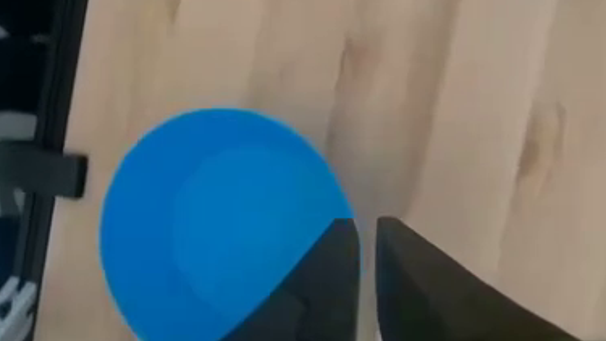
Operator: Does the point at (37, 207) fall at a range of less than 9 inches from the camera?
Robot: no
Operator: Distance of the point at (170, 57) from the lens? Roughly is fine.
Robot: about 11 inches
Operator: Please determine whether the point at (46, 160) is closer to the camera than the point at (459, 49).
Robot: no
